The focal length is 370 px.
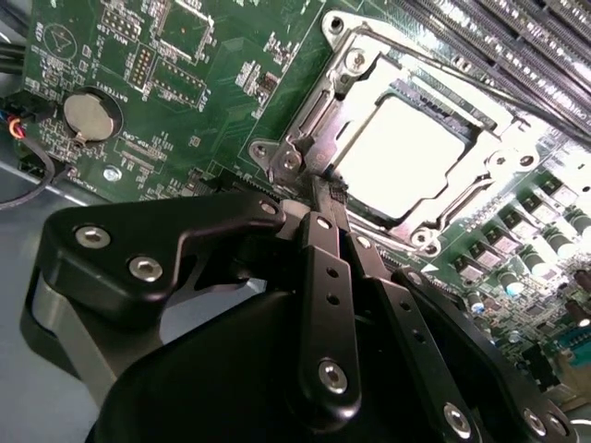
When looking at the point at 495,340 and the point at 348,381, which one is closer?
the point at 348,381

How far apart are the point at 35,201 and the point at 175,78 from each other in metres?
0.082

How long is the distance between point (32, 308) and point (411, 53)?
0.434 ft

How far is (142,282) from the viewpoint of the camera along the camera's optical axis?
68 millimetres

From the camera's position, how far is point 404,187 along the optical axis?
0.151 metres

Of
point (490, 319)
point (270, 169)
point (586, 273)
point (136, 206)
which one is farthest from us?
point (490, 319)

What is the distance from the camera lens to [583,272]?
0.578ft

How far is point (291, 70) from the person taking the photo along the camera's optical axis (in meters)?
0.136

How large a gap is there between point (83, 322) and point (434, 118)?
0.420 ft

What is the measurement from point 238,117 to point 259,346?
0.101 metres

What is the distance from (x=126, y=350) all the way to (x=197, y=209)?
0.040m

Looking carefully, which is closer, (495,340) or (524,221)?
(524,221)

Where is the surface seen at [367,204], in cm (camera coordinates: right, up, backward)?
(3.1, 0.7, -15.6)

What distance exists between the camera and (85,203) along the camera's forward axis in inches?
6.68

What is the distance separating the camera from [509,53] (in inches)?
4.89

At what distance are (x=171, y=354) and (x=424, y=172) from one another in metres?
0.120

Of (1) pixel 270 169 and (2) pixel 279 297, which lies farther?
(1) pixel 270 169

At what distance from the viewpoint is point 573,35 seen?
0.120 meters

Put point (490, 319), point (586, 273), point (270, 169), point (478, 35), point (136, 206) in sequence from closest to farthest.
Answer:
point (136, 206)
point (478, 35)
point (270, 169)
point (586, 273)
point (490, 319)

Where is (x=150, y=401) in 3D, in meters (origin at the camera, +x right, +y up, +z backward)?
(-0.021, -0.027, -0.054)

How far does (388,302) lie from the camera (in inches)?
3.63

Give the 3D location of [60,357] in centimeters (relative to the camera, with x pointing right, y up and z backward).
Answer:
(-5.0, -2.9, -7.7)

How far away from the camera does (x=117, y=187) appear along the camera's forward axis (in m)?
0.171
